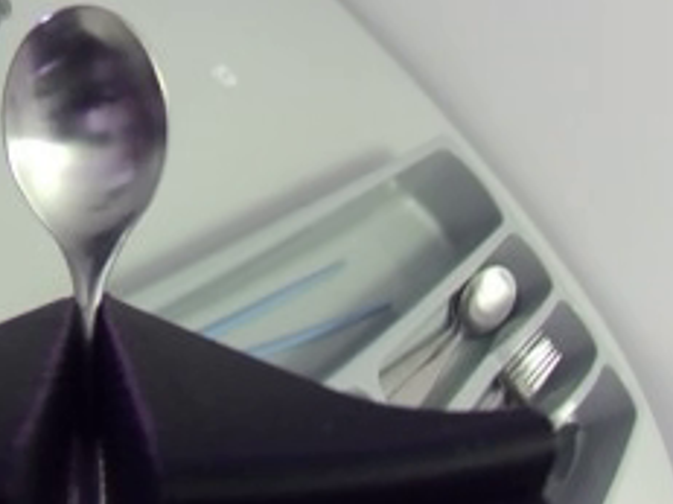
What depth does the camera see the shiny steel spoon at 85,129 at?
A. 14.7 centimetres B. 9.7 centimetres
B

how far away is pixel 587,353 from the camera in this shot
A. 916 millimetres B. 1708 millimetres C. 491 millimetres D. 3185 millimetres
C

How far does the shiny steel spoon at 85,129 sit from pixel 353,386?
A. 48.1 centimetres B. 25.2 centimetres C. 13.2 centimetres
B

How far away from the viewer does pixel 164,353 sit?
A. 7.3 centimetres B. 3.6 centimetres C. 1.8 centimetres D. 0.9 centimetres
A

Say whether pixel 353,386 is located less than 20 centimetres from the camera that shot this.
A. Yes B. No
B

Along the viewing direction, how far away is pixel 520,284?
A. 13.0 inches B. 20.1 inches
B

